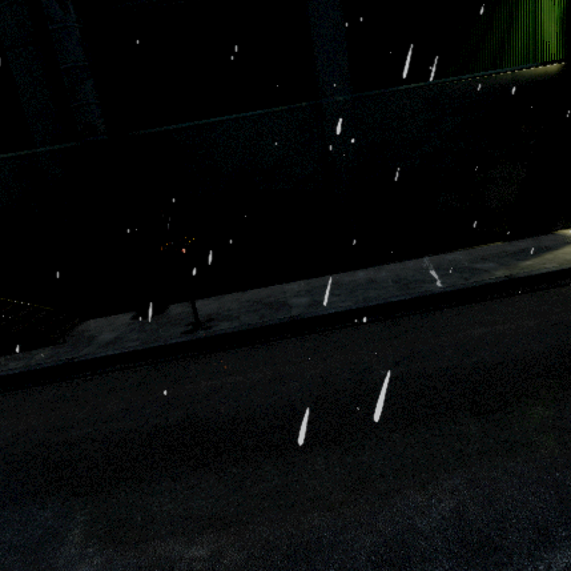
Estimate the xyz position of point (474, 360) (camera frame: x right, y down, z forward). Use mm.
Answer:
(2966, 1199, 6568)

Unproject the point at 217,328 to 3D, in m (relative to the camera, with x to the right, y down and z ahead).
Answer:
(-1.58, 1.04, 9.87)

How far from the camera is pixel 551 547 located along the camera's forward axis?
3143 millimetres

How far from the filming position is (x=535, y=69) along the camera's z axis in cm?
1309

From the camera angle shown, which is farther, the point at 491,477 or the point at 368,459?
the point at 368,459

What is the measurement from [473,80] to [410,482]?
12.6 metres

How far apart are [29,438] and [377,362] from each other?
5719 millimetres

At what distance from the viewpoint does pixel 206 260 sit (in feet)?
44.2

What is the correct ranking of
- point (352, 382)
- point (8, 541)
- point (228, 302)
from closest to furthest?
point (8, 541), point (352, 382), point (228, 302)

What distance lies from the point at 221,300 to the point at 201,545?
921 cm

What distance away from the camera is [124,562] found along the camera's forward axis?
12.3ft

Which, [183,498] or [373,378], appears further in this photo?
[373,378]

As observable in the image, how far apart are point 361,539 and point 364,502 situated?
459mm

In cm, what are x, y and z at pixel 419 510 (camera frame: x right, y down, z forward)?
(124, 209, 375)

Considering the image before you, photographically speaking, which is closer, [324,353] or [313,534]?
[313,534]

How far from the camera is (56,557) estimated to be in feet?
13.0

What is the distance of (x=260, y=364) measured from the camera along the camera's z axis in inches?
313

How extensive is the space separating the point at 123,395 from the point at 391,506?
5445 millimetres

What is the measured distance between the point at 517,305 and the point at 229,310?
22.2 ft

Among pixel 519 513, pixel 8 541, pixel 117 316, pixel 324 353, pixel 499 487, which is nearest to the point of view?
pixel 519 513

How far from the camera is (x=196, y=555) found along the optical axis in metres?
3.68

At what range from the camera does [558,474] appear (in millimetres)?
3889

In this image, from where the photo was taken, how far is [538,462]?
13.4 ft
